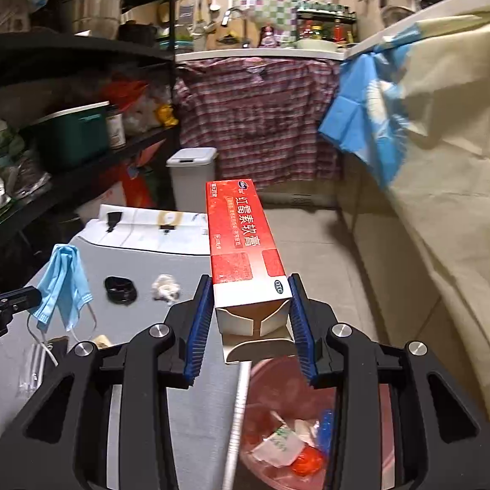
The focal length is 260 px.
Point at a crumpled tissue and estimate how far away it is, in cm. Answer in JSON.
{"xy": [166, 286], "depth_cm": 40.9}
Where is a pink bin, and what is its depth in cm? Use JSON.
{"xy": [275, 390], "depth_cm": 37.8}
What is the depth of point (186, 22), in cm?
139.7
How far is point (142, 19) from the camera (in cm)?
118.6
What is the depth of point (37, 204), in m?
0.426
